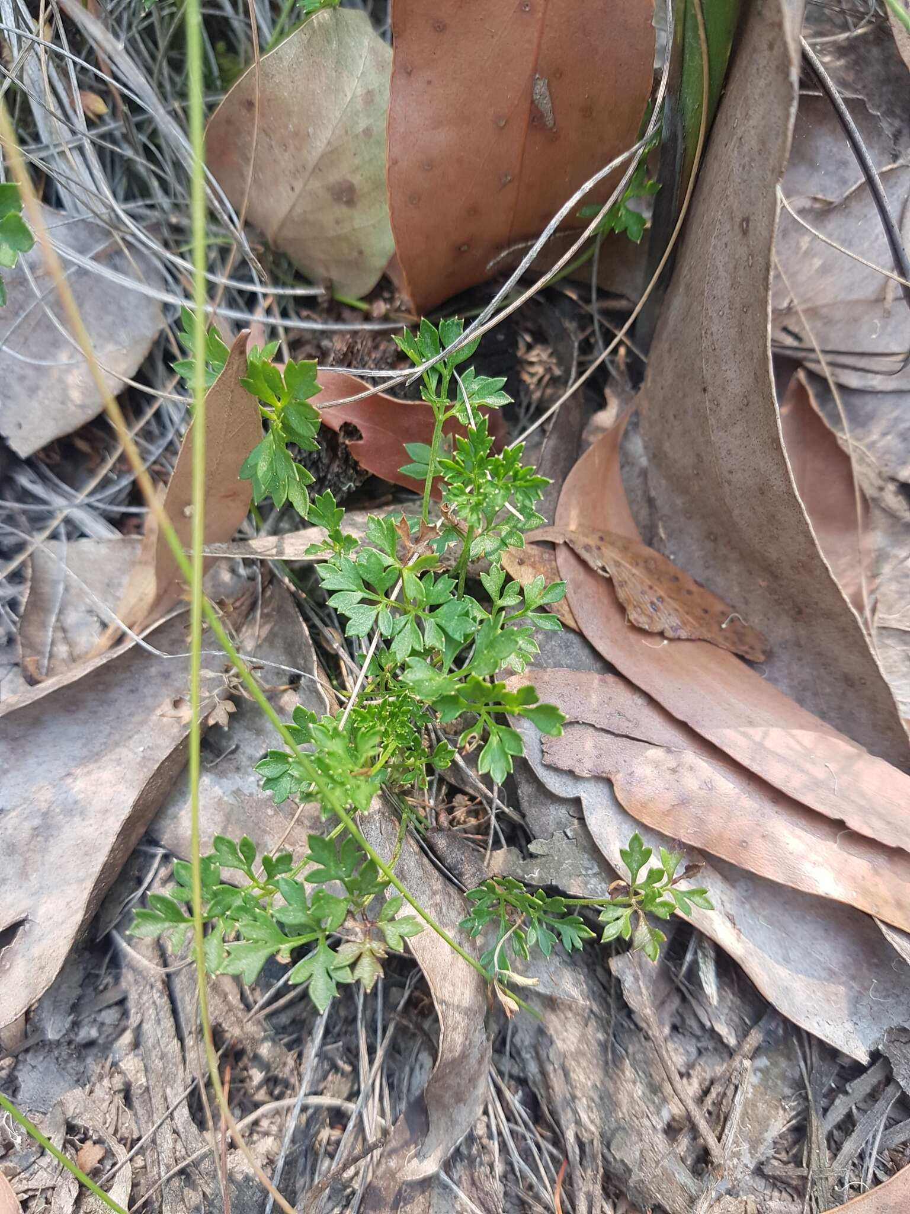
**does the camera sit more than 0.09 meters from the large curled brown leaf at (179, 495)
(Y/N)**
Y.

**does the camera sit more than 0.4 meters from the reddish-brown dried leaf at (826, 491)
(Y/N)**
N.

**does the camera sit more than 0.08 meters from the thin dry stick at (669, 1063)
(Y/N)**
Y.

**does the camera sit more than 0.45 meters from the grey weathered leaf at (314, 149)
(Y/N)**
N.

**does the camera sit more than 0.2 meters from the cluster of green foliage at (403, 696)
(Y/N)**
N.

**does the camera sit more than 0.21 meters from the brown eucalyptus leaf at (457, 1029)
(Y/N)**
N.

